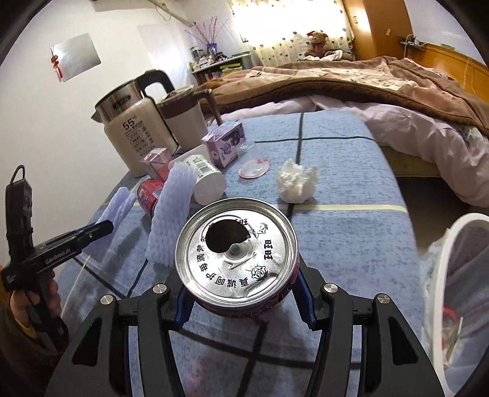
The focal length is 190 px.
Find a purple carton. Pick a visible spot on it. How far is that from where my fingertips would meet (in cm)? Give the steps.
Where the fingertips would meet: pixel (244, 257), depth ≈ 12.9 cm
Purple carton: pixel (223, 141), depth ≈ 27.8 cm
Forward = object depth − fingertip depth = 27.8 − 12.9 = 14.9 cm
Right of the fingertips ≈ -3.2 cm
Down from the fingertips ≈ -13.6 cm
Straight-line distance = √(forward² + right² + down²) = √(14.9² + (-3.2)² + (-13.6)²) = 20.4 cm
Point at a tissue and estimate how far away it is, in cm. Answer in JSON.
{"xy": [296, 182], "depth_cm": 18.5}
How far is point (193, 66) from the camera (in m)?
1.92
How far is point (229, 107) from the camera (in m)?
0.61
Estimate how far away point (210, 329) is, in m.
0.14
